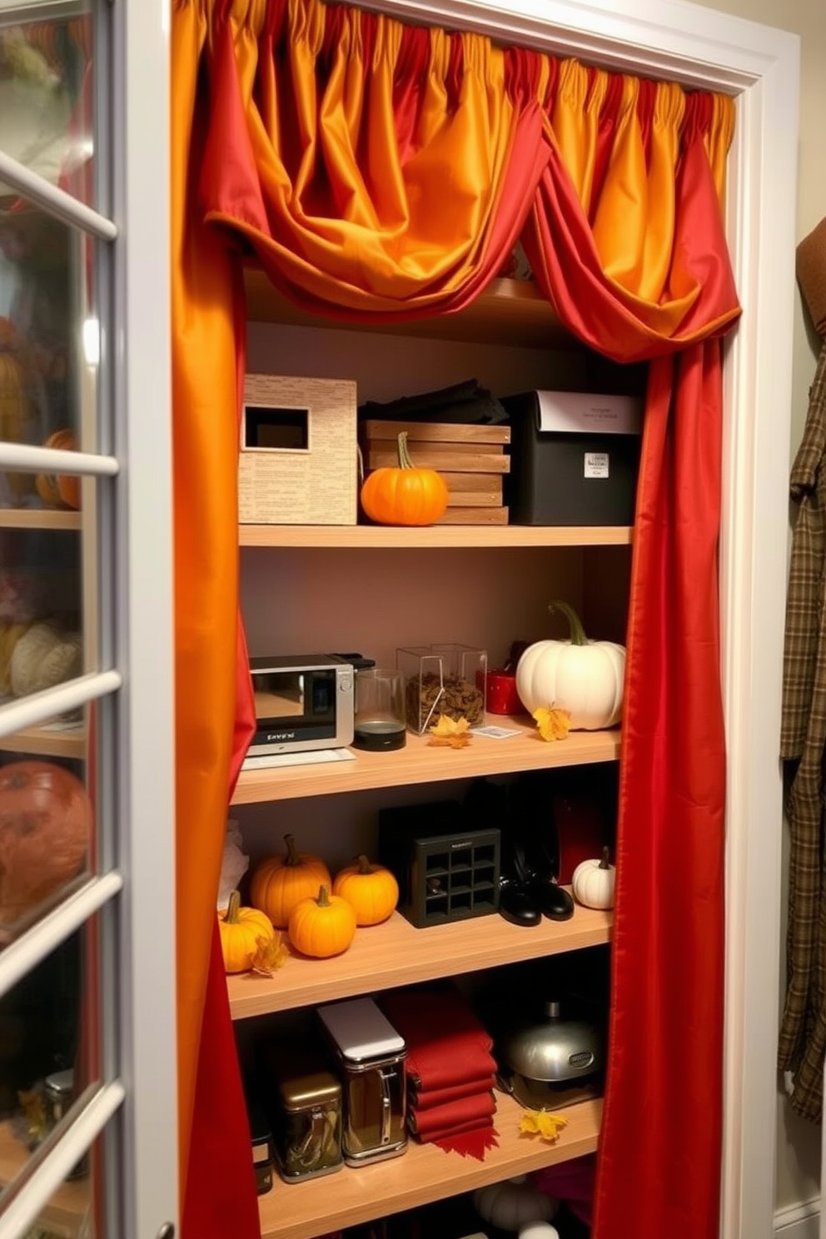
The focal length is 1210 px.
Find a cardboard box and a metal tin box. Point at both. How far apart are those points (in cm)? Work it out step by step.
Cardboard box: at (297, 451), depth ≈ 195.3 cm
Metal tin box: at (369, 1079), depth ≈ 208.7 cm
Difference across the image ≈ 107.2 cm
Depth difference = 208.7 - 195.3 = 13.4 cm
Straight-line distance = √(difference across the image² + depth difference²) = √(107.2² + 13.4²) = 108.0 cm
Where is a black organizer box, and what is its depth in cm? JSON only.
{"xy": [440, 863], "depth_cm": 215.4}
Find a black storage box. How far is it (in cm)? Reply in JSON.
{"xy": [574, 457], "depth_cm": 217.7}
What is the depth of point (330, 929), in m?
1.996
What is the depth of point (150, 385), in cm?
146.9
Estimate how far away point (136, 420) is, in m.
1.461
